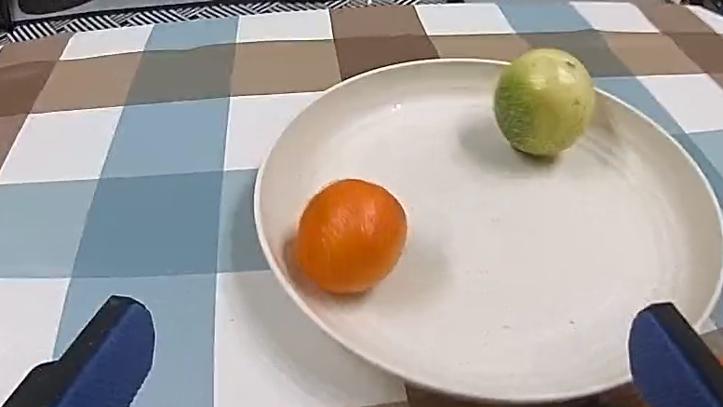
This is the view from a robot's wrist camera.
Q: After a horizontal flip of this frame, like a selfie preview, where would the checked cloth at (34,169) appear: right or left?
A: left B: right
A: B: right
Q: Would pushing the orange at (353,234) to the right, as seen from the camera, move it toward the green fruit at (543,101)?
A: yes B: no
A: A: yes
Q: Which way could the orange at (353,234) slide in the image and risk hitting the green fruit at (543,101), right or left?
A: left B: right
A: B: right
